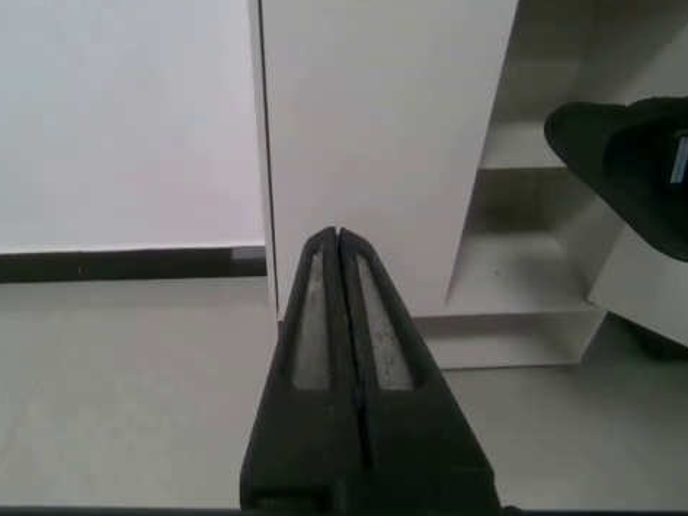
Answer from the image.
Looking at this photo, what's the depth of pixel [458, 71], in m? 0.438 meters.
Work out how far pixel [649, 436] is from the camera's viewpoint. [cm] 66.9 centimeters.
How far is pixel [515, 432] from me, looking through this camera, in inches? 25.8 inches.
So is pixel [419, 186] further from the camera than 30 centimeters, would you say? Yes.
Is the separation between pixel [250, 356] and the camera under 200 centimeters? Yes.
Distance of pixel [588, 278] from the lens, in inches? 25.4 inches.
